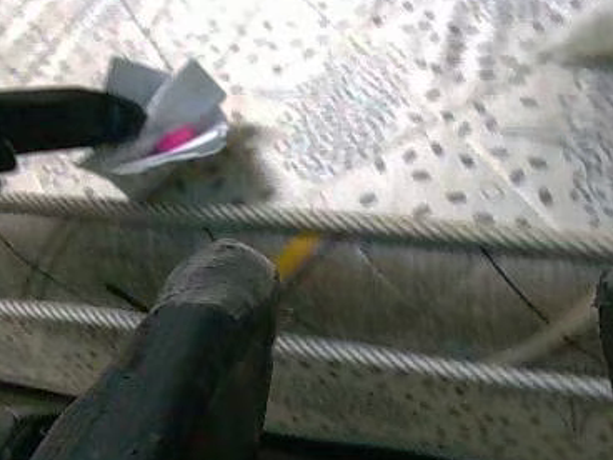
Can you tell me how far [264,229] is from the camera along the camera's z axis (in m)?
0.347

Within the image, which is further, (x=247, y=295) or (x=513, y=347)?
(x=513, y=347)

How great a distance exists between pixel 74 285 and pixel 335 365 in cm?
16.4

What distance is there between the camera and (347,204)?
334 mm

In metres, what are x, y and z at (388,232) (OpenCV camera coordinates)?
(0.038, 0.002, 0.313)

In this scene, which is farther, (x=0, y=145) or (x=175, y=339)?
(x=0, y=145)

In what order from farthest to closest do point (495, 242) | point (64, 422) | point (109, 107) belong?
point (109, 107) → point (495, 242) → point (64, 422)

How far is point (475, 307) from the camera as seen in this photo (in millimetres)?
305

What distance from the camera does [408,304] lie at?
32.2 centimetres

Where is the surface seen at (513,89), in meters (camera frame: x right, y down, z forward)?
(0.108, -0.073, 0.347)

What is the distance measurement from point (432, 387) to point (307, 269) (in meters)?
0.097

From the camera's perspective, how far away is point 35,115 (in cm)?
31.9

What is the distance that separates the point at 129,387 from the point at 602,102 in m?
0.314

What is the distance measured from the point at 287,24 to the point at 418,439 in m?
0.280

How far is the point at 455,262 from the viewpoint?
302mm

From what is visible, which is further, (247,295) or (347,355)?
(347,355)

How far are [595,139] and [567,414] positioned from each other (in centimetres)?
14.0

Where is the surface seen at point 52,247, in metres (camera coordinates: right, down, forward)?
(-0.145, 0.011, 0.410)

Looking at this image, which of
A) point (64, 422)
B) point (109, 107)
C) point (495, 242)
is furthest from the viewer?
point (109, 107)

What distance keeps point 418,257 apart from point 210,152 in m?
0.122

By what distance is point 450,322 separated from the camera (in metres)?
0.317

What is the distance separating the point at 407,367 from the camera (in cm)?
34.3

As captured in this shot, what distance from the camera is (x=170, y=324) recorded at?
0.072 meters
